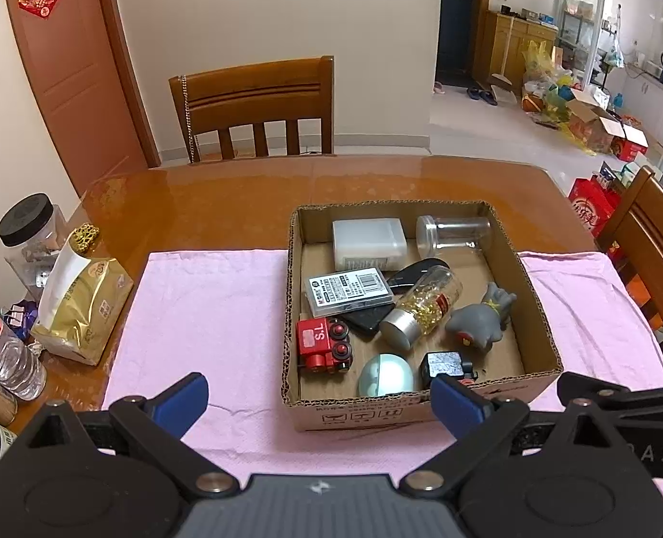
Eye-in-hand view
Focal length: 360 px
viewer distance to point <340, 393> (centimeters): 32.7
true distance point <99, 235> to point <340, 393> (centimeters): 47.7
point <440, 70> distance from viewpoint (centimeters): 331.8
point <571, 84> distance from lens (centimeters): 261.7
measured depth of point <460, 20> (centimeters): 296.8
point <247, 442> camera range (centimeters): 30.4
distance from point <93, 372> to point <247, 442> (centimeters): 21.7
